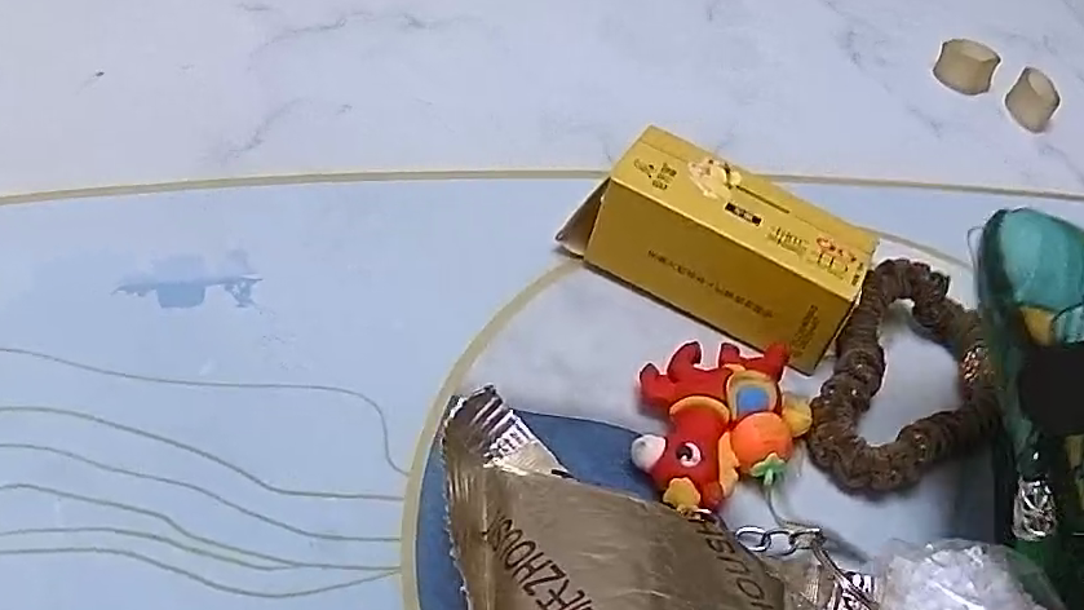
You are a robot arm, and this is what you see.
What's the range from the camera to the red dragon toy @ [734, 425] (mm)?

227 millimetres.

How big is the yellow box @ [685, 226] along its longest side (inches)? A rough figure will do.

3 inches.

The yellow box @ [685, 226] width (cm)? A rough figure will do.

4 centimetres.

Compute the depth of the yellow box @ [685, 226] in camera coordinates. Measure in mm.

243 millimetres.

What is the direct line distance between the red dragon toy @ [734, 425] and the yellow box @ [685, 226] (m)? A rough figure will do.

0.05 metres.

